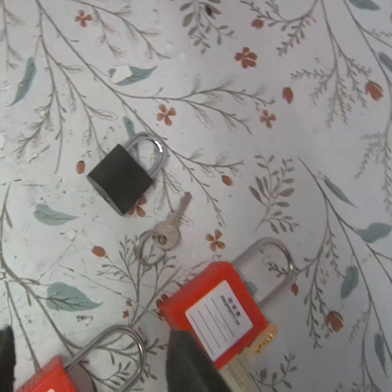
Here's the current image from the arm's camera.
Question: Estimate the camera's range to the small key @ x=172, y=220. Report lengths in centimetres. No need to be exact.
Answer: 23 cm

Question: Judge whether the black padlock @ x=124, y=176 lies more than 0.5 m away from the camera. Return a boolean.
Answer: false

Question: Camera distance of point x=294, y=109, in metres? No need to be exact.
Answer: 0.28 m

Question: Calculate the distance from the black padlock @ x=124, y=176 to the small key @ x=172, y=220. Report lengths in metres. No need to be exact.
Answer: 0.04 m

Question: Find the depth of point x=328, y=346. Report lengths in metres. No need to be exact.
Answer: 0.26 m

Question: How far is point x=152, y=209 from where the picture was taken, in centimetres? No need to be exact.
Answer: 23 cm

